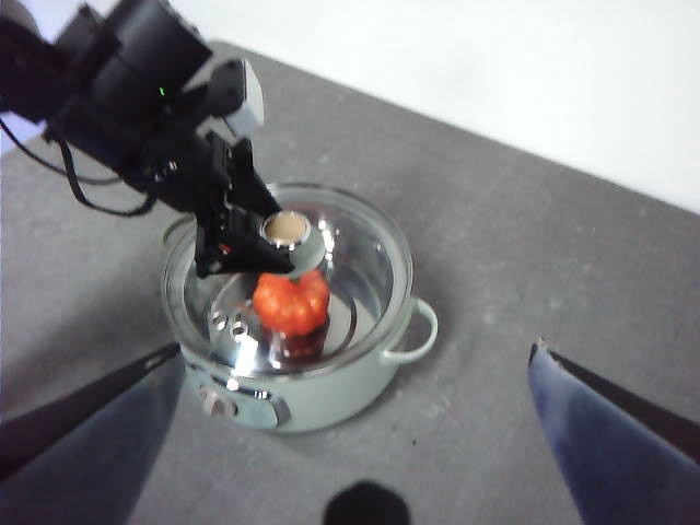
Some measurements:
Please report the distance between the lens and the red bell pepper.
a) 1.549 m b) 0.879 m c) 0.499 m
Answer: c) 0.499 m
